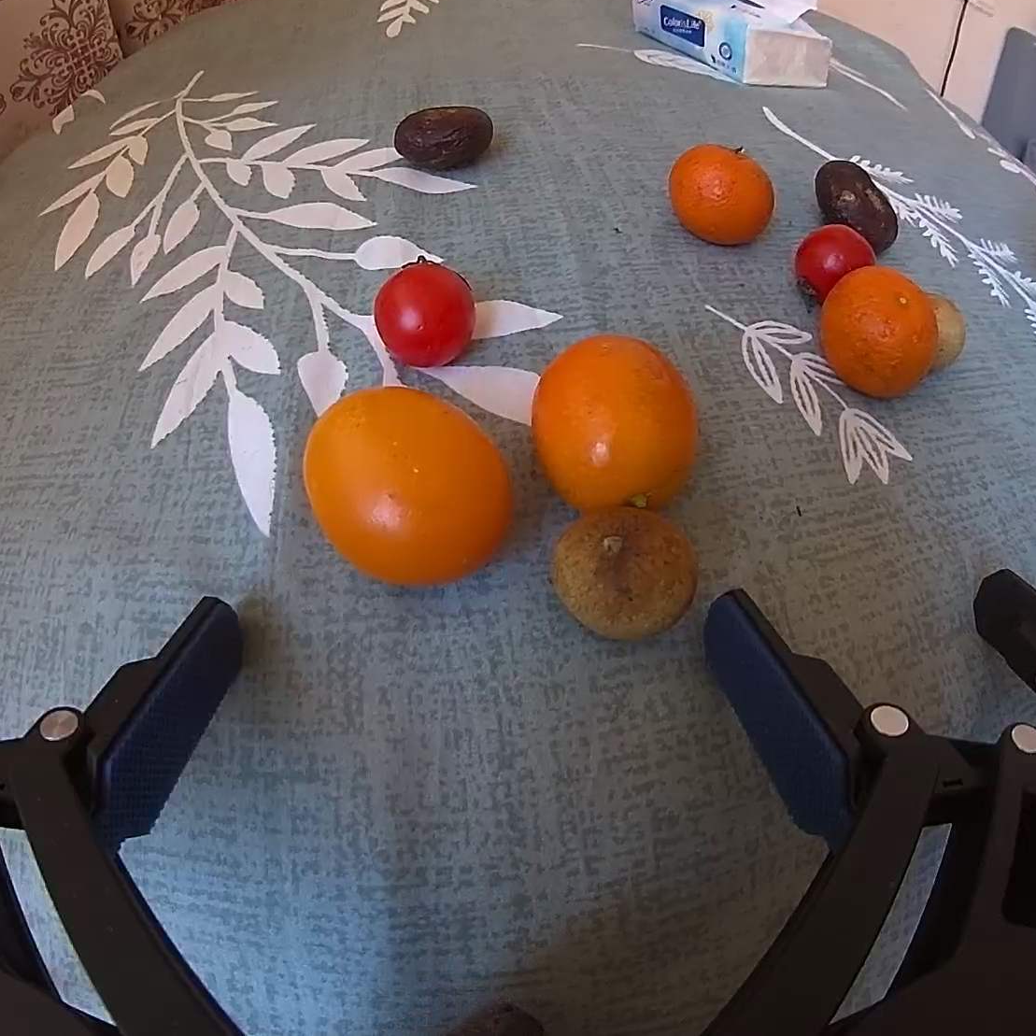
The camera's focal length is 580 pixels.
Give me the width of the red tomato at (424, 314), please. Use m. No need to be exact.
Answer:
Width-wise, the red tomato at (424, 314) comes in at 0.03 m.
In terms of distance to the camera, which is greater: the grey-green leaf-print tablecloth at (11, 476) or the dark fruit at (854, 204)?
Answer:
Between the grey-green leaf-print tablecloth at (11, 476) and the dark fruit at (854, 204), the greater distance from the camera belongs to the dark fruit.
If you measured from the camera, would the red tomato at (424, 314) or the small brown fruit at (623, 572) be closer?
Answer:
Of the red tomato at (424, 314) and the small brown fruit at (623, 572), the camera is closer to the small brown fruit.
